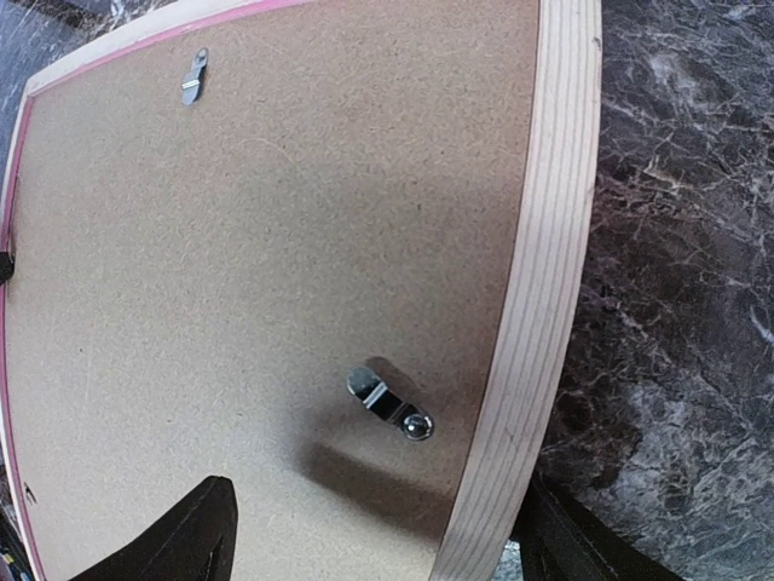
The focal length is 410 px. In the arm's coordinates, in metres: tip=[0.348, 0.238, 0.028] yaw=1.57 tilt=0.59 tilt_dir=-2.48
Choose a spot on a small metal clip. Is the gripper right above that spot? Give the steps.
Small metal clip: pixel (367, 386)
Where the gripper would land: (397, 480)
Error right in the image: about -0.009 m
Error up in the image: about 0.027 m
Image right, in the arm's axes = (cos(yaw), sin(yaw)) = (cos(1.57), sin(1.57)) = (0.001, 1.000)
Image up, in the arm's axes = (-sin(yaw), cos(yaw)) = (-1.000, 0.001)
Move = error right * image right + error up * image up = -0.009 * (0.001, 1.000) + 0.027 * (-1.000, 0.001) = (-0.027, -0.009) m
Goal = tip + move = (0.348, 0.238) + (-0.027, -0.009) = (0.321, 0.229) m
Distance to move = sqrt((-0.027)^2 + (-0.009)^2) = 0.028 m
Lined up (within 0.02 m)? 0.028 >= 0.02, so no
